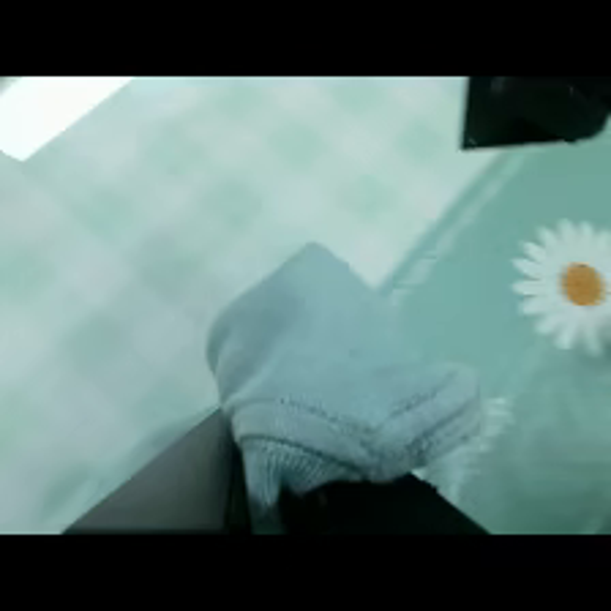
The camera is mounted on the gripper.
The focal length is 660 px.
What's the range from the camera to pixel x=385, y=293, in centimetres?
53.2 centimetres

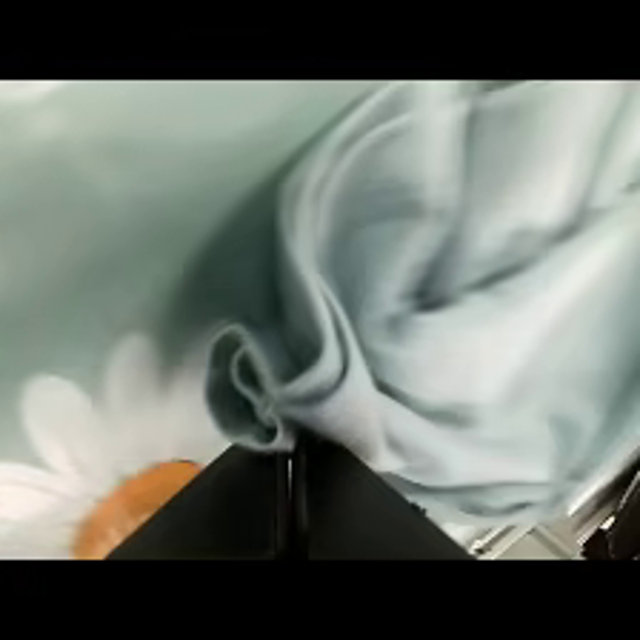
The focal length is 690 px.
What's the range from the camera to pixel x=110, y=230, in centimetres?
12.8 centimetres

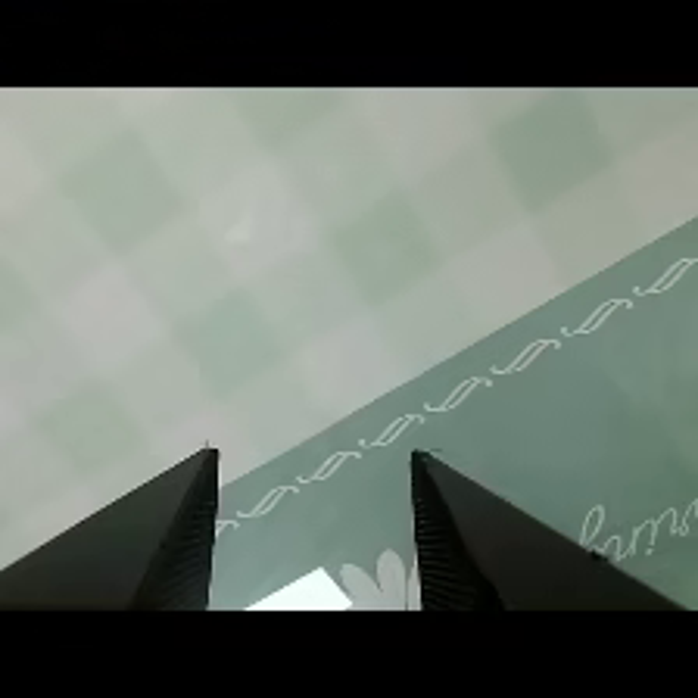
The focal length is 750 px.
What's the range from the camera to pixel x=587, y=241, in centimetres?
32.0 centimetres

